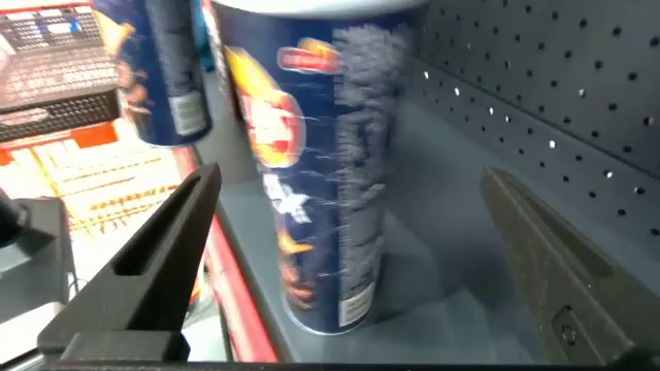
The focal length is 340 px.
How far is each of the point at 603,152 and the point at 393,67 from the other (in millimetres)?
293

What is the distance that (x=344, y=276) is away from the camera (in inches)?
8.61

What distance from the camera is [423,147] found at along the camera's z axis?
425 millimetres

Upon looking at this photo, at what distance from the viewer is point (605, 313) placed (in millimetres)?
68

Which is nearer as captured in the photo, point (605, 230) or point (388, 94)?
point (388, 94)

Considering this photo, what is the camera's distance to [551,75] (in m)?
0.333

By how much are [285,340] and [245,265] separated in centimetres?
7.9

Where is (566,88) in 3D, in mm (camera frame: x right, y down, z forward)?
(233, -95, 325)

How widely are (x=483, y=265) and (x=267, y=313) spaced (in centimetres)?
18.9

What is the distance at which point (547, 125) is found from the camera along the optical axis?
35.1cm

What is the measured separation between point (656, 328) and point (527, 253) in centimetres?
3.2

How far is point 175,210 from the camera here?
0.326 feet

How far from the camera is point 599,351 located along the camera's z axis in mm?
69

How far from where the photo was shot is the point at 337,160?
16.2cm

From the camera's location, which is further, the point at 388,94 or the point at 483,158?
the point at 483,158

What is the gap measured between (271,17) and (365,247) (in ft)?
0.467

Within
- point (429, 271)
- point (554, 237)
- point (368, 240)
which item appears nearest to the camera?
point (554, 237)

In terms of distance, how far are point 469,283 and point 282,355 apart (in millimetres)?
163

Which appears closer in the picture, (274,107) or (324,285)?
(274,107)

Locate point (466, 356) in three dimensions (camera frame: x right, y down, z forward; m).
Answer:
(0.101, 0.125, 0.244)

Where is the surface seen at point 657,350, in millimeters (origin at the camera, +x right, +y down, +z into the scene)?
(59, 30, 61)

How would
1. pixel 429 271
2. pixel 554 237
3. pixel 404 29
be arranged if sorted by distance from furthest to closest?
pixel 429 271
pixel 404 29
pixel 554 237

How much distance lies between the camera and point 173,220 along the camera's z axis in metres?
0.097
